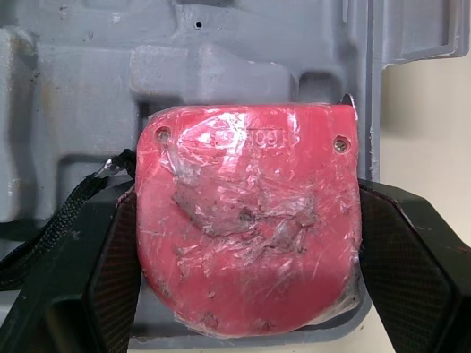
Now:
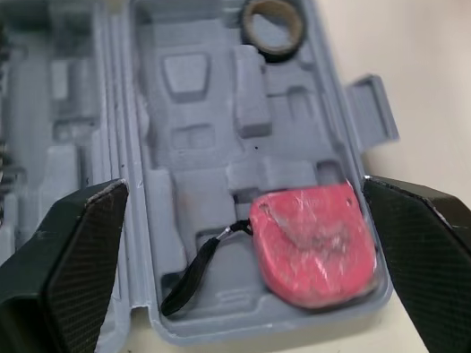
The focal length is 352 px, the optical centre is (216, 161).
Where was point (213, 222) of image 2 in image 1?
[95, 144]
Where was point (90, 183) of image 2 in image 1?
out of view
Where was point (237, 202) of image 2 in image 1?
[146, 115]
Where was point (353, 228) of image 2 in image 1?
[330, 200]
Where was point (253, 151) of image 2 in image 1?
[192, 31]
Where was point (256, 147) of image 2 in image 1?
[199, 23]
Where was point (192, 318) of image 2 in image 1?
hidden
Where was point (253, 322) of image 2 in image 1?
hidden
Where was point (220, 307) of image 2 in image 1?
hidden
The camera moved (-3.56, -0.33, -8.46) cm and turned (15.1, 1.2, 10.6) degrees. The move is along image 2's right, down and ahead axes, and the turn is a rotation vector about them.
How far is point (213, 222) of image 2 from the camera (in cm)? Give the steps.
In image 1: (95, 144)
Lens distortion: small
Without the rotation = (95, 144) rotated by (-15.1, -1.2, -10.6) degrees = (90, 262)
Shift in x = 90 − 213 = -123 px
Pixels from centre = 90 − 216 = -126 px
Depth = (focal length × move right − pixels from centre × move ahead) / shift = (352 × (-3.56) − (-126) × (-8.46)) / (-123) = (-1253.12 − 1065.96) / (-123) = -2319.08 / (-123) = 18.9 cm
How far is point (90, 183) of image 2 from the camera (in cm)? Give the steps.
In image 1: out of view, so can't triangulate
Depth ≈ 18.2 cm
